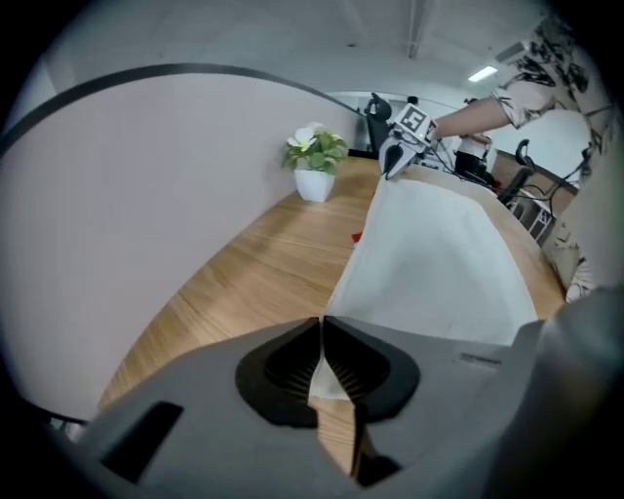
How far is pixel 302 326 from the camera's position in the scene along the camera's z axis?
0.092 m

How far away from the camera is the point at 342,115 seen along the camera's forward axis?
1.421ft

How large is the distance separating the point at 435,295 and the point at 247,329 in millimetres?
202

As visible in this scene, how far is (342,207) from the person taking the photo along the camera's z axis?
29.3cm

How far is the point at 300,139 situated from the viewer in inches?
8.90

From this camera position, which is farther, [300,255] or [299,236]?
[299,236]

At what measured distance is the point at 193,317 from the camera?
12.9 centimetres

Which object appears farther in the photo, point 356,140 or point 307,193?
point 356,140

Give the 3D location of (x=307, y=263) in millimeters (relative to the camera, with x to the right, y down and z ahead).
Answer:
(-13, 22, 187)

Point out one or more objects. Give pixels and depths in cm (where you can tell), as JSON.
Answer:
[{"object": "curved grey partition", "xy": [146, 194]}, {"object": "shirt", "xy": [433, 262], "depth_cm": 15.7}]

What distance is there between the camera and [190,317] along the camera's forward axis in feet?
0.421

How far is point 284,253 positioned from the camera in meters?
0.200

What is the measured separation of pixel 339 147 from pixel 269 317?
285 millimetres

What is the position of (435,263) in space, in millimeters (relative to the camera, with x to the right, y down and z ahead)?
(149, 22, 156)

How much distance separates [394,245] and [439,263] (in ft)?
0.209

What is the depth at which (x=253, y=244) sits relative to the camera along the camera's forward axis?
0.709 feet

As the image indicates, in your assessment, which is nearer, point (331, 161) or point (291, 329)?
point (291, 329)

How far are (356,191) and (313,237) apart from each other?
0.208m
